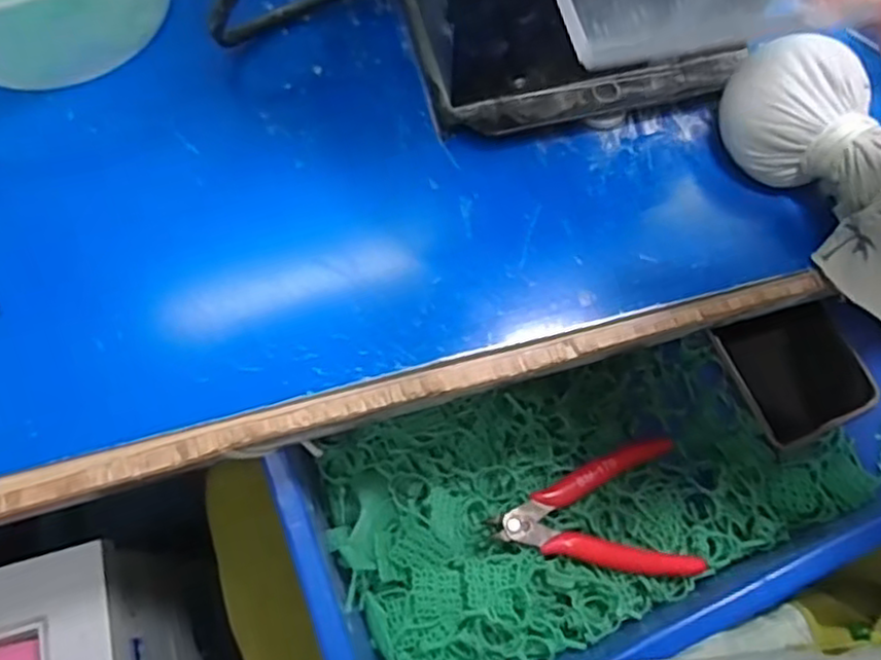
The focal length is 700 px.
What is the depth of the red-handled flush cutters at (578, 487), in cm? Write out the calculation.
Endpoints: (499, 521), (706, 569)
True size ≈ 12.2 cm
Apparent size = √((706 - 499)² + (569 - 521)²) = 212 px
Depth = focal length · true size / apparent size = 700 · 12.2 / 212 = 40.3 cm
